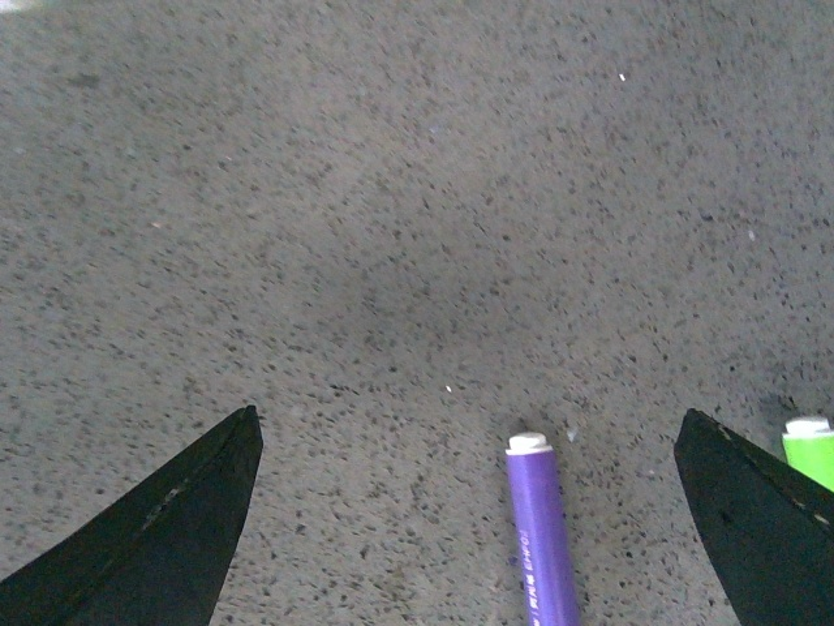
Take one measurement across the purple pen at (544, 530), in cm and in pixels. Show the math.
Real size ≈ 1.5 cm
Edge pixels: (518, 534), (565, 527)
Size in the image = sqrt((565 - 518)^2 + (534 - 527)^2) = 48 px
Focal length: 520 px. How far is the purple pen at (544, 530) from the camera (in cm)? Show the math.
Distance from the camera = focal length * real size / size in the image = 520 * 1.5 / 48 = 16.2 cm
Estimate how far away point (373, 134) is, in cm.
20.8
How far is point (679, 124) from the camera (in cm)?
20.1
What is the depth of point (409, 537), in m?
0.170
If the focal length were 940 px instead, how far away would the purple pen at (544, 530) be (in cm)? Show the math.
Distance from the camera = focal length * real size / size in the image = 940 * 1.5 / 48 = 29.4 cm
